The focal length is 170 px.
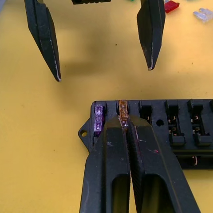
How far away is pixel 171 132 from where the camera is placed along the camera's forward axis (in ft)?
0.37

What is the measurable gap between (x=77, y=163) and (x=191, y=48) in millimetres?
152

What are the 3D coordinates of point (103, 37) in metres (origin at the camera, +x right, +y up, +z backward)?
(-0.003, 0.072, -0.179)

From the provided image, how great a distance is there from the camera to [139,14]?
14.0 centimetres

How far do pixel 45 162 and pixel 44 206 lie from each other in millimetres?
29

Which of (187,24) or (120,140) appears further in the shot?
(187,24)

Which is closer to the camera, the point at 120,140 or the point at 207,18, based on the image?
the point at 120,140

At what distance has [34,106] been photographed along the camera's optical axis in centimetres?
14.9

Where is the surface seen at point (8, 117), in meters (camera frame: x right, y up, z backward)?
(-0.083, -0.009, -0.145)

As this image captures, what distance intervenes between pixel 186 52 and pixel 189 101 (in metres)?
0.07

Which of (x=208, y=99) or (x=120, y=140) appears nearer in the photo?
(x=120, y=140)

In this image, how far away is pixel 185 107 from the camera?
11.7 centimetres

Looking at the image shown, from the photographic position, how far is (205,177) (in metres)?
0.12

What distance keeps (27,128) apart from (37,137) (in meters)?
0.01

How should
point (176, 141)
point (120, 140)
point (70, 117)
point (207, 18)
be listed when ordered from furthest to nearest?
point (207, 18)
point (70, 117)
point (176, 141)
point (120, 140)

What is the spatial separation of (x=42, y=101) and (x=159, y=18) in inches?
4.46

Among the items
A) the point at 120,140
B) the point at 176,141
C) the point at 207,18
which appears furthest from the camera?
the point at 207,18

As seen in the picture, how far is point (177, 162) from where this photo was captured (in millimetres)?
63

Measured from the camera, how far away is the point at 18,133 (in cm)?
13.8

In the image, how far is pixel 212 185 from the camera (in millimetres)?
116

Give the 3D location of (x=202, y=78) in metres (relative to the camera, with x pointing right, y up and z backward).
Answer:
(0.086, 0.026, -0.154)

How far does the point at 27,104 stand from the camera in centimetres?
14.9

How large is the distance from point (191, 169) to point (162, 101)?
5.0 centimetres
